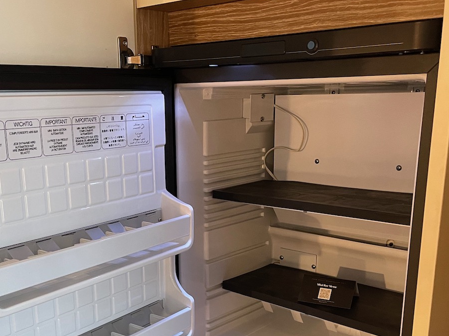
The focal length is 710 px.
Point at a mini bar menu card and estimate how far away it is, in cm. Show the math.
Location: (327, 291)
Endpoints: (301, 288), (358, 294)
Span in pixels = sqrt((358 - 301)^2 + (294 - 288)^2) = 57 px
Physical span ≈ 8.7 cm
Distance = focal length * physical span / span in pixels = 710 * 8.7 / 57 = 108.4 cm
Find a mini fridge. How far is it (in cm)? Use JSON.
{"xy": [165, 233], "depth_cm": 97.1}
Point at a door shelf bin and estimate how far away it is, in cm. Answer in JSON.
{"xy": [65, 261], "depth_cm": 84.2}
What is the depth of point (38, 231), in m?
0.877
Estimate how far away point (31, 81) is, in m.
0.844
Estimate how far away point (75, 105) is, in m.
0.904
